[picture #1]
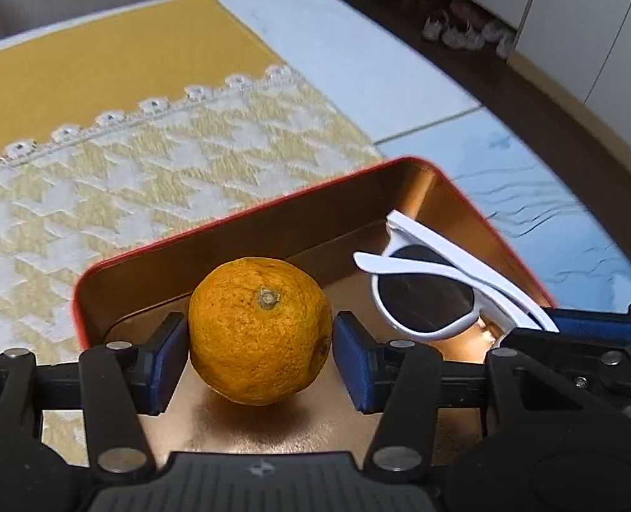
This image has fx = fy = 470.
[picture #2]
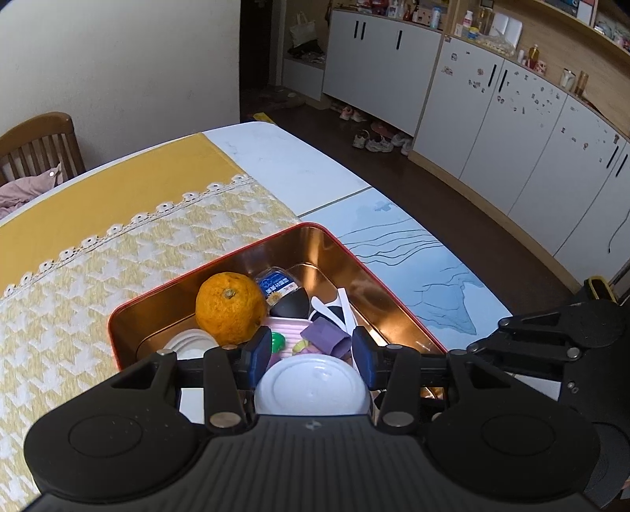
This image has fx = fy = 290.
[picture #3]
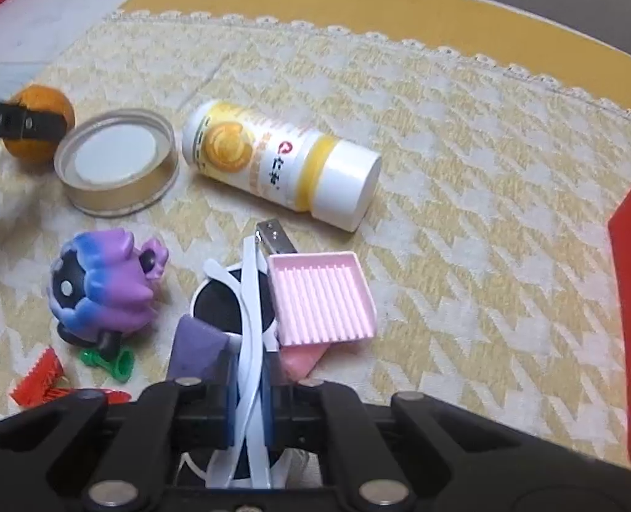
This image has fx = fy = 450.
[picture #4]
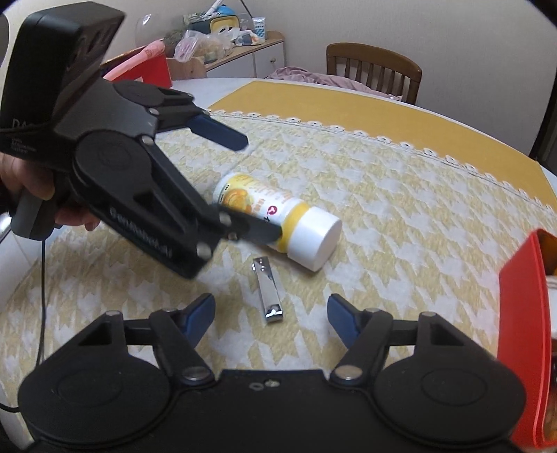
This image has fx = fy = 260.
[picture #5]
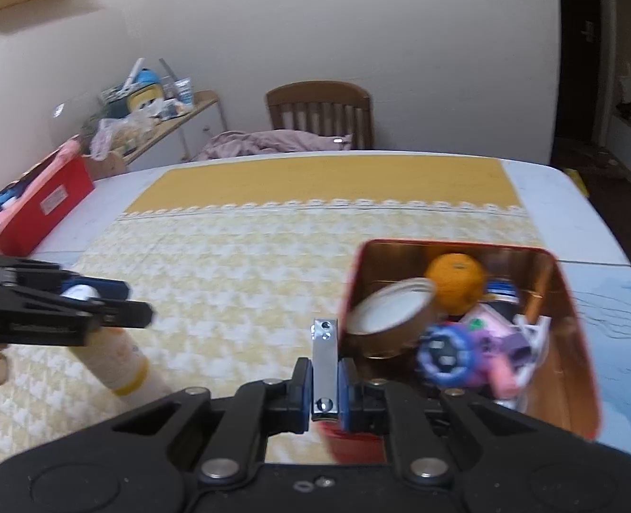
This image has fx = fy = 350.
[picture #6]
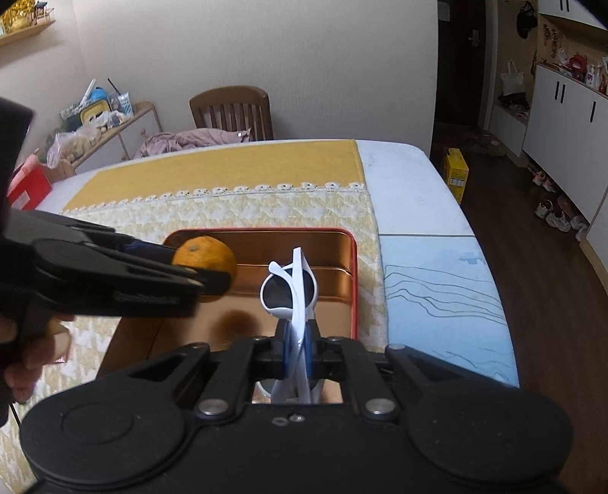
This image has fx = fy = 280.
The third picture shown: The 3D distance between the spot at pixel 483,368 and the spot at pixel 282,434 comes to 15.3 cm.
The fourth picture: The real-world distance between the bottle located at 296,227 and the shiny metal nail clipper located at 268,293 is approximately 5.3 cm.
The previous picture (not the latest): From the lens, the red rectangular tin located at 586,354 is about 18.6 cm away.
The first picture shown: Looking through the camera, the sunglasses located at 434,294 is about 18.5 cm away.
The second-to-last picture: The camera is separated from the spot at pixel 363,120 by 104.4 cm.
